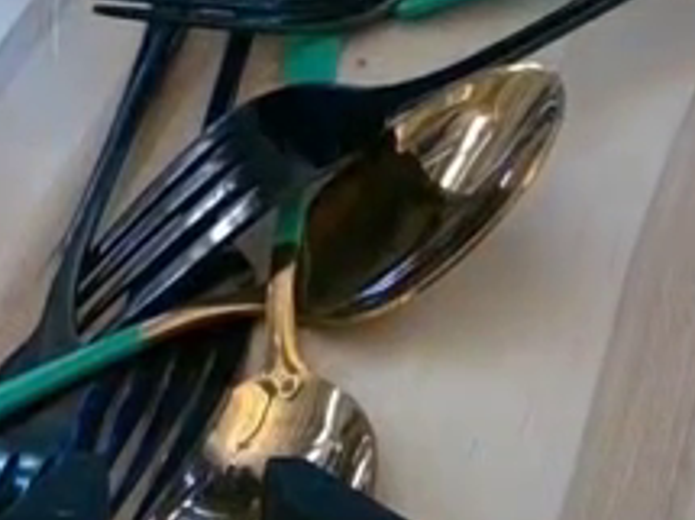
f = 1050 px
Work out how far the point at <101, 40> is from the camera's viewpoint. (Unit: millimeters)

249 millimeters from the camera.

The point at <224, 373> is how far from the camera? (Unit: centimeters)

17.1 centimeters, roughly.

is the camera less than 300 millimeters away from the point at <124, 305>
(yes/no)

Yes.

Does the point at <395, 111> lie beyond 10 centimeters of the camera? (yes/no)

Yes.

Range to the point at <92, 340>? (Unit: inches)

Depth: 7.0 inches.

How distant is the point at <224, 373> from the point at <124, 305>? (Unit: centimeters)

About 2.4 centimeters apart.

